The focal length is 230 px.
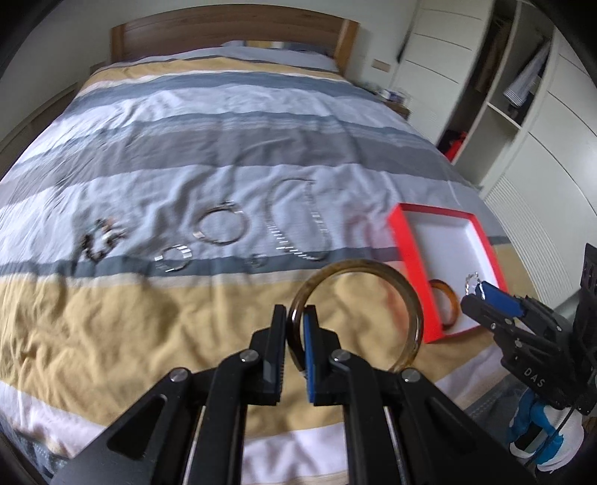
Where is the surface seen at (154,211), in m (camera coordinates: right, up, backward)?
(-0.197, 0.056, -0.273)

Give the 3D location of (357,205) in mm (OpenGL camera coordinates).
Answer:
(97, 72, -347)

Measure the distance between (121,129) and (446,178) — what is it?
34.01 inches

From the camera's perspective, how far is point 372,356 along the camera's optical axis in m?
0.220

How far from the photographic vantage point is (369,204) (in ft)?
1.165

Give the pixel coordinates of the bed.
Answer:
(111, 335)

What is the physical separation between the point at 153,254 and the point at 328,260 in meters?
0.216

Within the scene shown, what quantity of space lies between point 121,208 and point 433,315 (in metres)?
0.445

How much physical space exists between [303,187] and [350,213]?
84 mm

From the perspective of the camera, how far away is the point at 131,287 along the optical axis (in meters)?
0.206

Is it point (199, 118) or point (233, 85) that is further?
point (233, 85)

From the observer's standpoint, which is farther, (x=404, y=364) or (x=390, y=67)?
(x=390, y=67)

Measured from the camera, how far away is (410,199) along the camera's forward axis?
391 millimetres

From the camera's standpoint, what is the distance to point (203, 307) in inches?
8.66

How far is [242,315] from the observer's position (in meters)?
0.225

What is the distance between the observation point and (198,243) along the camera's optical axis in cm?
26.6

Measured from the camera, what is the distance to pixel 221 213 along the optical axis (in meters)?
0.302

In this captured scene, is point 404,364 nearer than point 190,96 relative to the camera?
Yes
